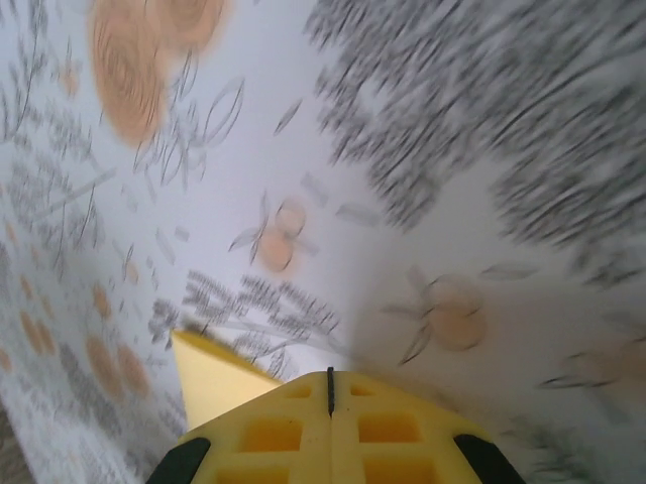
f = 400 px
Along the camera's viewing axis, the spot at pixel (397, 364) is 8.7 centimeters out.
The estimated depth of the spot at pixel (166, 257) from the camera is 14.0 centimeters.
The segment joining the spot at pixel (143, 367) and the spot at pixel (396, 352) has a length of 14.3 centimeters.
